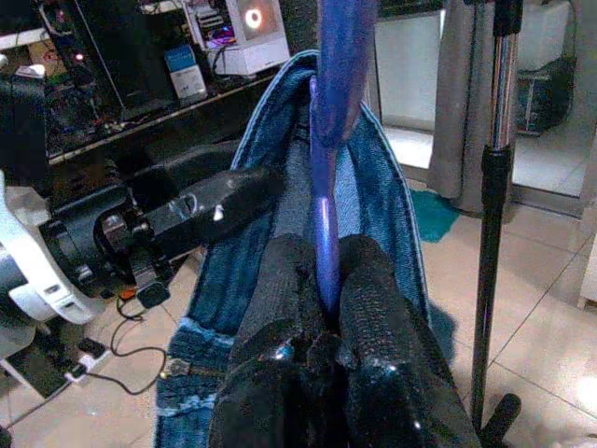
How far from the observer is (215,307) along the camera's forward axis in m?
0.18

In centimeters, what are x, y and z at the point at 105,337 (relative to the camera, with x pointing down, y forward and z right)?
(40.4, 130.6, -65.2)

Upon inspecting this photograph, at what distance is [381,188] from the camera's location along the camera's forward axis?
0.15 meters

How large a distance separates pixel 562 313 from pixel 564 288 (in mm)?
84

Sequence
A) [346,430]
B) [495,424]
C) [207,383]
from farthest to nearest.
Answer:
[495,424] > [207,383] > [346,430]

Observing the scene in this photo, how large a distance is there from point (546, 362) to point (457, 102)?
75.0cm

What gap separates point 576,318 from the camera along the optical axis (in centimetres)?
96.2

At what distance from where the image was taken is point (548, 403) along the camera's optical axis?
84.7 cm

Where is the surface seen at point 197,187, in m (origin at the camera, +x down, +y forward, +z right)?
(-0.016, 0.181, -0.047)

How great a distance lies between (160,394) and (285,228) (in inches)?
3.61

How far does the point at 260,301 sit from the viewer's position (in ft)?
0.22

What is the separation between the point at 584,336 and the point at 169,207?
1.11 m

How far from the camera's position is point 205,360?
0.17m

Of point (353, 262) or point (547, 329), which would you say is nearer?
point (353, 262)

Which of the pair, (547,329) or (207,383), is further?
(547,329)

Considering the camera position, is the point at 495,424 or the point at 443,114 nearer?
the point at 495,424

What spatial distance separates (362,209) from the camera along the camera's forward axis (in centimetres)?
15.8

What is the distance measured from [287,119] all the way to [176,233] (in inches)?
2.92

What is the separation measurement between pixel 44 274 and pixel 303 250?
136 millimetres

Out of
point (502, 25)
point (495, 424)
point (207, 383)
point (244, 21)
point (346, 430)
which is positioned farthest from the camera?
point (244, 21)

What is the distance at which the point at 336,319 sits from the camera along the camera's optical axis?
0.07m

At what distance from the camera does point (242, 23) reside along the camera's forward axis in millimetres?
1142

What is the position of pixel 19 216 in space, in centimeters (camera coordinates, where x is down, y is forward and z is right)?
(-0.2, 15.9, -11.6)
